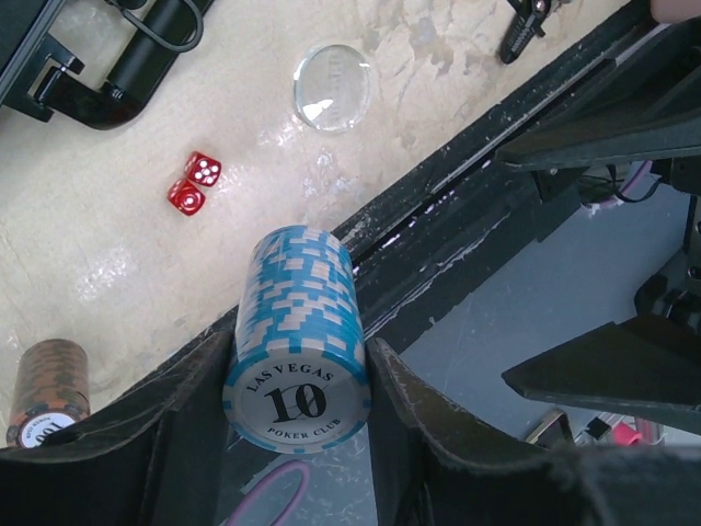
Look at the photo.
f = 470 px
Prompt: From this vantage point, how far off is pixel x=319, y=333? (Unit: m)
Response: Approximately 0.121m.

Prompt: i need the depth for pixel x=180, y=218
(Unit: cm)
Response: Maybe 30.6cm.

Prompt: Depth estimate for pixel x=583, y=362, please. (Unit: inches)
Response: Looks like 7.3in.

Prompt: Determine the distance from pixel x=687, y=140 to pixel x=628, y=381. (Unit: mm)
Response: approx 91mm

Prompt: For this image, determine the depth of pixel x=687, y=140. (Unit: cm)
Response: Close to 12.4cm.

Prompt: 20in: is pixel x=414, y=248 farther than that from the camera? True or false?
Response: false

